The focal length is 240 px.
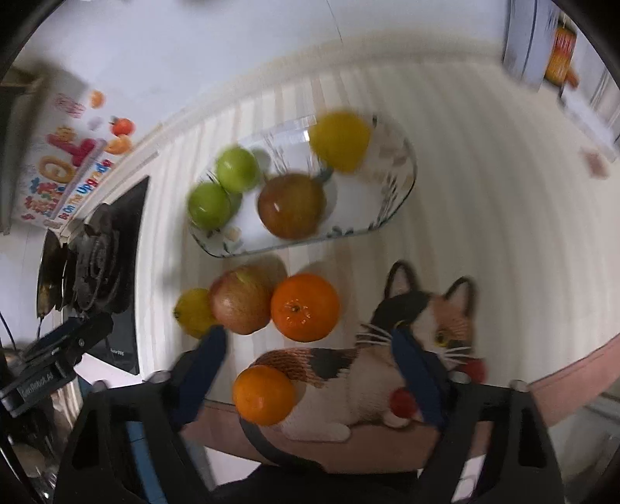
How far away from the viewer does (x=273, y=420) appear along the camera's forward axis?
0.190 metres

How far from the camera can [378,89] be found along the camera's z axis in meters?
0.264

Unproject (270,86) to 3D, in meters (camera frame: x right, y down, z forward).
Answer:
(-0.064, -0.301, 0.323)

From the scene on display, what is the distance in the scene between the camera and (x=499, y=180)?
0.193 m

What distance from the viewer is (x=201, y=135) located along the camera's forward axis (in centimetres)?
36.6

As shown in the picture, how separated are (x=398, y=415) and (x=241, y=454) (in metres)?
0.211

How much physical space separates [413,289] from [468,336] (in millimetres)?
75

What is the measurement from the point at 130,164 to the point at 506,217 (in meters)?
0.712

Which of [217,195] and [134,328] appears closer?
[217,195]

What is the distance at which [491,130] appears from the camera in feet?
0.661

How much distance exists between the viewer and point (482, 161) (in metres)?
0.203

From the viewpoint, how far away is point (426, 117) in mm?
234

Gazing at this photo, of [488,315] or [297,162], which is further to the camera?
[297,162]

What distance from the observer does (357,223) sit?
0.220 meters

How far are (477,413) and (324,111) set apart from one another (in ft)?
1.145

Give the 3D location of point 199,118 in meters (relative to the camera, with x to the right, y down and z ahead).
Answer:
(-0.208, -0.277, 0.363)

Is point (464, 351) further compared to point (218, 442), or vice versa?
point (218, 442)

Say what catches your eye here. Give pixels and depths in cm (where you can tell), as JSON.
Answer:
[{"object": "black gas stove", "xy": [101, 248]}, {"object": "orange", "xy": [305, 306], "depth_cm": 19.3}, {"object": "colourful box", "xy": [66, 163]}, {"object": "dark red apple", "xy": [293, 206], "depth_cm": 20.0}, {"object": "yellow citrus", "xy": [194, 312], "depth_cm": 23.1}, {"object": "yellow fruit", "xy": [341, 142], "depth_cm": 20.2}]
